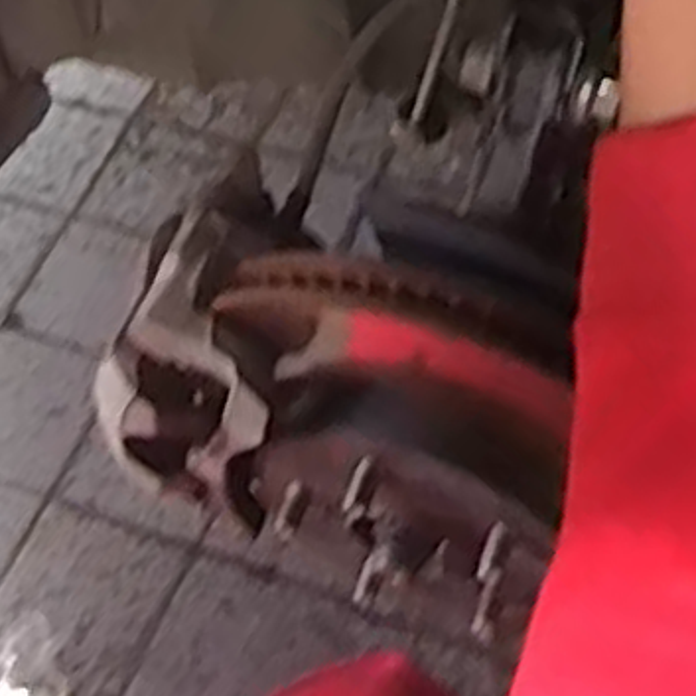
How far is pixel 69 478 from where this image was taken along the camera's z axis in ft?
3.714

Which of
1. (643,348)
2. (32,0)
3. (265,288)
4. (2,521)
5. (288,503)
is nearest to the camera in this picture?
(643,348)

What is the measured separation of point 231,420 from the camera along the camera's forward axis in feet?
1.792

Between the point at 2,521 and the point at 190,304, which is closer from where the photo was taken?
the point at 190,304

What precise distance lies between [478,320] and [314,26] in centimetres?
41.3

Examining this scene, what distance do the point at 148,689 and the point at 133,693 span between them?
1.3cm

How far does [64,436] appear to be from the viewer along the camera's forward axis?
1.157m

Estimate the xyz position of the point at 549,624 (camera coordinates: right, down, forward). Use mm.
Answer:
(53, 73, 335)

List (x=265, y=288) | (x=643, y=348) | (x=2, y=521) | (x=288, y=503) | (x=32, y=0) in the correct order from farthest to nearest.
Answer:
(x=2, y=521) → (x=32, y=0) → (x=288, y=503) → (x=265, y=288) → (x=643, y=348)

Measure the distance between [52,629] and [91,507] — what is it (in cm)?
11.6

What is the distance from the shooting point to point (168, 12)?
2.769ft

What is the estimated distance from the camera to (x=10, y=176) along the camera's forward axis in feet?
4.489

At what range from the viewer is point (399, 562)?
596 mm

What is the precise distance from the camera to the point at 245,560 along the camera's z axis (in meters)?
1.076

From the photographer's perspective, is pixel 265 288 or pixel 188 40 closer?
pixel 265 288

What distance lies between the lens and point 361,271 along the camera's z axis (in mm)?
513

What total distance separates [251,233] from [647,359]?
285mm

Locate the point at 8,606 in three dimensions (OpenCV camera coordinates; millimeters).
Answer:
(-291, 220, 1064)

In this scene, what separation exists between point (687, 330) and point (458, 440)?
24.8 cm

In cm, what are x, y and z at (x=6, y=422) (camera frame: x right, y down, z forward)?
(-32.8, 7.1, 117.5)

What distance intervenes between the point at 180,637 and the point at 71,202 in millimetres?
531

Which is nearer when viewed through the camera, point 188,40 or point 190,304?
point 190,304

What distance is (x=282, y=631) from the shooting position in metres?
1.034
